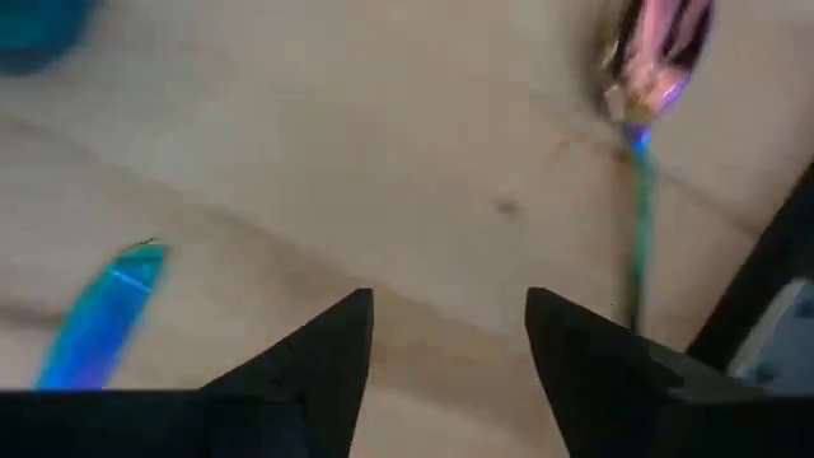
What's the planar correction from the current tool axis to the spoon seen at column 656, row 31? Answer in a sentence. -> You'd move 73 mm to the right and 70 mm up.
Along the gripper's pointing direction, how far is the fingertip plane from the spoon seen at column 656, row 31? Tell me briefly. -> The spoon seen at column 656, row 31: 58 mm.
